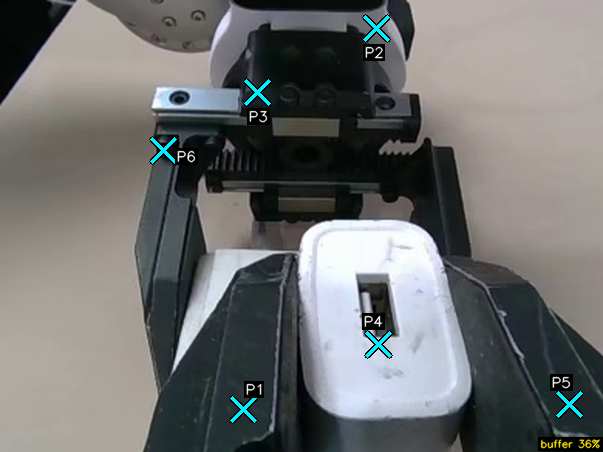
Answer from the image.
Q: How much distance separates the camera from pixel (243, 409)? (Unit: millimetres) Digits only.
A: 61
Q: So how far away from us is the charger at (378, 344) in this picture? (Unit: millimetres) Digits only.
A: 79
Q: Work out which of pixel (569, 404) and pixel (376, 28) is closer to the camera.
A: pixel (569, 404)
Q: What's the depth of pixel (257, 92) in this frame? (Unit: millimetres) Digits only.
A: 160
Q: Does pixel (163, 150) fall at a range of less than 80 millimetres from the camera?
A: Nope.
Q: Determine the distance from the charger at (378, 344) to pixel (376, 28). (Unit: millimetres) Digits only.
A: 129
